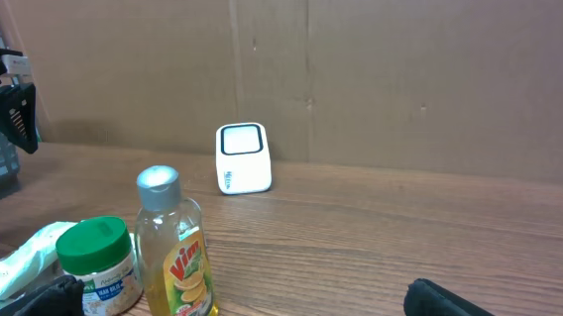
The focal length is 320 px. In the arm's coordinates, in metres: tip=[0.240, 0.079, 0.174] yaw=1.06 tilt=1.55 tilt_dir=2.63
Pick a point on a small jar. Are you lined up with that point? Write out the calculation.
Small jar: at (93, 246)
Spot straight below the gripper: below the image
Gap right in the image ≈ -0.157 m
Gap up in the image ≈ 0.170 m
Image right, in the arm's axes = (cos(yaw), sin(yaw)) = (cos(1.06), sin(1.06)) = (0.489, 0.872)
Image up, in the arm's axes = (-sin(yaw), cos(yaw)) = (-0.872, 0.489)
Move = gap right * image right + gap up * image up = -0.157 * (0.489, 0.872) + 0.170 * (-0.872, 0.489) = (-0.225, -0.054) m
Goal = tip + move = (0.240, 0.079) + (-0.225, -0.054) = (0.015, 0.025) m
Length of the move = sqrt((-0.225)^2 + (-0.054)^2) = 0.231 m
Lined up (within 0.02 m)? 0.231 >= 0.02, so no
